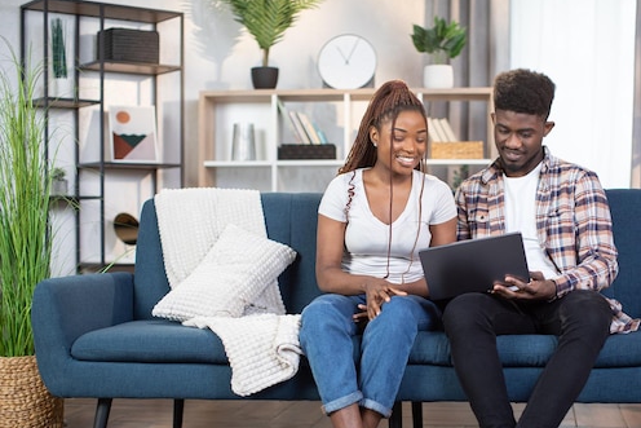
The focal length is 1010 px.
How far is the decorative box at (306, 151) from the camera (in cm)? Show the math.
Endpoints: (277, 152), (336, 151)
Real size ≈ 29.8 cm
Size in pixels = √((336 − 277)² + (152 − 151)²) = 59 px
Distance = focal length × real size / size in pixels = 1010 × 29.8 / 59 = 510.1 cm
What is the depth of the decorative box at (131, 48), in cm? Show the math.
Endpoints: (96, 44), (159, 47)
Real size ≈ 31.3 cm
Size in pixels = √((159 − 96)² + (47 − 44)²) = 63 px
Distance = focal length × real size / size in pixels = 1010 × 31.3 / 63 = 501.8 cm
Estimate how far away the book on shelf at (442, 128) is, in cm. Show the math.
Endpoints: (430, 136), (456, 136)
Real size ≈ 13.2 cm
Size in pixels = 456 − 430 = 26 px
Distance = focal length × real size / size in pixels = 1010 × 13.2 / 26 = 512.8 cm
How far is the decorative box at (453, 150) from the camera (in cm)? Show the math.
Endpoints: (429, 150), (484, 150)
Real size ≈ 26.3 cm
Size in pixels = 484 − 429 = 55 px
Distance = focal length × real size / size in pixels = 1010 × 26.3 / 55 = 483.0 cm
